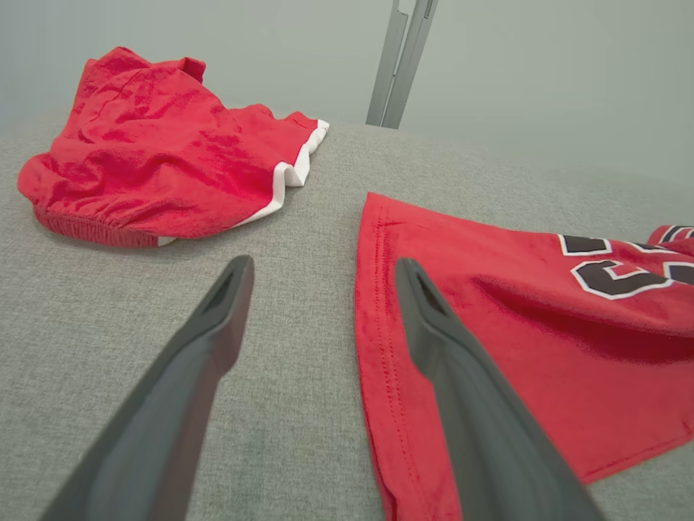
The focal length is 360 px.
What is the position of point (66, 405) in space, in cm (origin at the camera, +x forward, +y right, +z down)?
(14.1, -12.2, 6.4)

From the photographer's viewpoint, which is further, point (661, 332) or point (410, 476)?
point (661, 332)

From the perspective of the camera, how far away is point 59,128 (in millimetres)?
305

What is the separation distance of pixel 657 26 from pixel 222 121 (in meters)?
0.830

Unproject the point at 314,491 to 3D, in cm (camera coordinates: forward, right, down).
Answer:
(14.7, -1.3, 9.6)

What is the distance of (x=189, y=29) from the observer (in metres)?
0.612

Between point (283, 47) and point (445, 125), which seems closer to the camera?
point (283, 47)

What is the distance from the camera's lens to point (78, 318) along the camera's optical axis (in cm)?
16.8

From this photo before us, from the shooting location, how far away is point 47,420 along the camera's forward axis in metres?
0.136

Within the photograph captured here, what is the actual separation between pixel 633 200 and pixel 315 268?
0.397m

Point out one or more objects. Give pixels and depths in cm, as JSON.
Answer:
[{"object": "shorts", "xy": [162, 166], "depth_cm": 21.3}, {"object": "hem", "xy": [386, 347], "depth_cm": 19.0}]

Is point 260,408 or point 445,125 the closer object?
point 260,408

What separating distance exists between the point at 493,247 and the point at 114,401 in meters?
0.228

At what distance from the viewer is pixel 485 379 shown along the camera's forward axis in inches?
2.78

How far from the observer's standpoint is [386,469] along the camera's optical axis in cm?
15.4

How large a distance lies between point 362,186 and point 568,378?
0.642ft

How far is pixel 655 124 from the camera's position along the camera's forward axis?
0.786 meters

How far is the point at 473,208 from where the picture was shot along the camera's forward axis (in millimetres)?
314
